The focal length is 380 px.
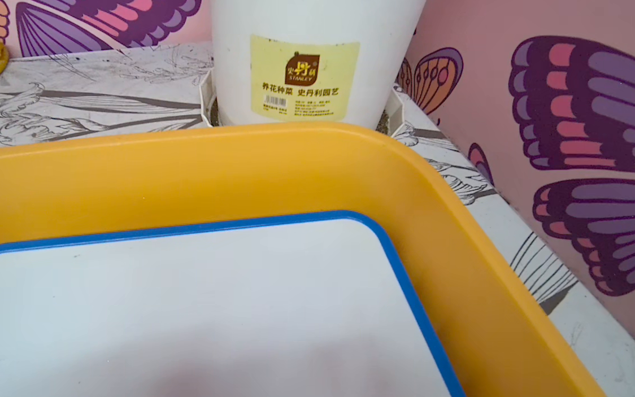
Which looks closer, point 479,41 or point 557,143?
point 557,143

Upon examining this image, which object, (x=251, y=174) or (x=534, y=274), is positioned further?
(x=534, y=274)

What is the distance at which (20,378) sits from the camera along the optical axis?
12.8 centimetres

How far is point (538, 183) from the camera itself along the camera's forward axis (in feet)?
1.134

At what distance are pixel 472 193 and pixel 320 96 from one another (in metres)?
0.134

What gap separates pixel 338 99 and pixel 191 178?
0.354 feet

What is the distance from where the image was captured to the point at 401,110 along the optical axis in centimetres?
32.5

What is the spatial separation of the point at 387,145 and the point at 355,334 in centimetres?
8.8

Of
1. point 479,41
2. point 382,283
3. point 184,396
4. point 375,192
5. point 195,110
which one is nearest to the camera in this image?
point 184,396

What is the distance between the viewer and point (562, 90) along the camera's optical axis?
319mm

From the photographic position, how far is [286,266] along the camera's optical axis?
7.34 inches

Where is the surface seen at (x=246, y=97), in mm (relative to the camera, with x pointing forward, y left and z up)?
(256, 50, 63)

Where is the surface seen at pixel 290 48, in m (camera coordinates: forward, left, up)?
(0.224, 0.017, 0.080)

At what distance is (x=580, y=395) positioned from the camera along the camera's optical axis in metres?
0.133

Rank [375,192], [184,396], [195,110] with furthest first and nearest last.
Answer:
[195,110]
[375,192]
[184,396]

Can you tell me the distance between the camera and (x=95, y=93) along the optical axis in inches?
12.41

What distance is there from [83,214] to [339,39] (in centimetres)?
16.5

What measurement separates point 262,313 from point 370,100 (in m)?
0.159

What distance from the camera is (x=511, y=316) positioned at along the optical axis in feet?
0.504

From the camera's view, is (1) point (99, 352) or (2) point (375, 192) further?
(2) point (375, 192)

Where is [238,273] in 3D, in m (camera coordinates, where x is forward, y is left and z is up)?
(0.179, 0.039, -0.034)

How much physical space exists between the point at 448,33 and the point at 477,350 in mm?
322

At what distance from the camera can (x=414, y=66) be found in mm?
465
